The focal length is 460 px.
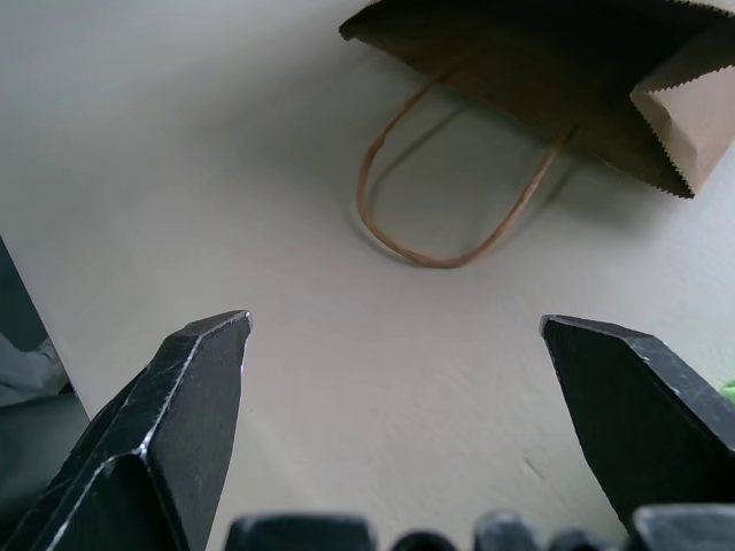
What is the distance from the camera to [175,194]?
238mm

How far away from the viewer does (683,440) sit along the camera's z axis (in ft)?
0.20

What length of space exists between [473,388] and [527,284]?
0.165ft

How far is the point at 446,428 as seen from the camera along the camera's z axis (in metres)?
0.16

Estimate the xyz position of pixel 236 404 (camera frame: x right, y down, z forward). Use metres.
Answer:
(-0.025, 0.026, 0.091)

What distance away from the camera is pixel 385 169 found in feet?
0.75

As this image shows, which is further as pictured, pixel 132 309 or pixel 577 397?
pixel 132 309

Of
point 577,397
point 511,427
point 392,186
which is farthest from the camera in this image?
point 392,186

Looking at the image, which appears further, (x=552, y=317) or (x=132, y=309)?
(x=132, y=309)

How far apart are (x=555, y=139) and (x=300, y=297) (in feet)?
0.48

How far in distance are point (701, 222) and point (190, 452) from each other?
0.22 meters

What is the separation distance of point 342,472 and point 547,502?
0.07 meters

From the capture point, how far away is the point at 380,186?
22.3 centimetres

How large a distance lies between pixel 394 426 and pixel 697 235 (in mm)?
151

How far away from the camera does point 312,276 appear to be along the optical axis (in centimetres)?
20.2

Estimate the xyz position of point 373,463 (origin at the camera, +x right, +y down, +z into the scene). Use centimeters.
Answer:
(0.4, 6.6, 16.0)

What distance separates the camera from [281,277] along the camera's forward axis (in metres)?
0.20

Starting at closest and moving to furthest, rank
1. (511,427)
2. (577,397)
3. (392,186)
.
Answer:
1. (577,397)
2. (511,427)
3. (392,186)

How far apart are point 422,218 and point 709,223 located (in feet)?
0.40

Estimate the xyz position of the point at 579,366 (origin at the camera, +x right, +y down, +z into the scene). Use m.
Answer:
(0.043, 0.018, 0.089)

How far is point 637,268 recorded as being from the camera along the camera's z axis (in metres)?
0.19

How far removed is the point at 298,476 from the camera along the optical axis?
16.0cm

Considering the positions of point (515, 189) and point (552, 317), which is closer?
point (552, 317)
